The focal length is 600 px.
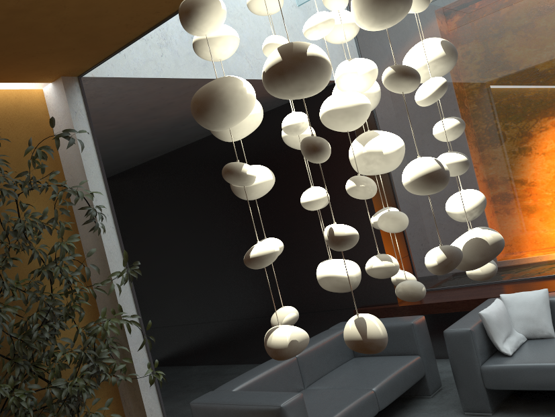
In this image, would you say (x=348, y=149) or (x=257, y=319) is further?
(x=257, y=319)

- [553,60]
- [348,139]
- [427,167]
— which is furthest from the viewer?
[348,139]

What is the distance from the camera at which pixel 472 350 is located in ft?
14.2

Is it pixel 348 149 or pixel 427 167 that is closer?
pixel 427 167

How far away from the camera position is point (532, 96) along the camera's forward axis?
5.49 meters

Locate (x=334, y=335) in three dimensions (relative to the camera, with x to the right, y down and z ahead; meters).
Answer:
(0.51, 1.12, 5.27)

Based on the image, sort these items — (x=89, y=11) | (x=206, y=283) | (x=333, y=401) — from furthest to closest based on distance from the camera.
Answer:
(x=206, y=283), (x=333, y=401), (x=89, y=11)

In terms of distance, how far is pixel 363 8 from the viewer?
1235 millimetres

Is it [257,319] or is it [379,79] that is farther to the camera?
[257,319]

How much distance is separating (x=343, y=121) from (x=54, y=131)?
3071mm

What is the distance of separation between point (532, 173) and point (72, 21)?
14.2 feet

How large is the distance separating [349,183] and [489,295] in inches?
180

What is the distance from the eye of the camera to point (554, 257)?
18.3 feet

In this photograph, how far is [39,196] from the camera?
3820 mm

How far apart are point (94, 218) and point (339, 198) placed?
3309mm

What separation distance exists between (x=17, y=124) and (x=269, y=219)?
3765 mm

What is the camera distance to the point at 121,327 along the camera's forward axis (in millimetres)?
3654

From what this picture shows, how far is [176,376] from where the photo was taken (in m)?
8.16

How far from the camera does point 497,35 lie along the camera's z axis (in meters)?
5.61

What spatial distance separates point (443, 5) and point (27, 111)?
407 centimetres

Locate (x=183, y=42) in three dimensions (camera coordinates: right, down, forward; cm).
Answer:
(-73, -129, 467)

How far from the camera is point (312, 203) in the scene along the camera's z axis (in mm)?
1504

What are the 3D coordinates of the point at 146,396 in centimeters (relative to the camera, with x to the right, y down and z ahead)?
(-84, 121, 382)
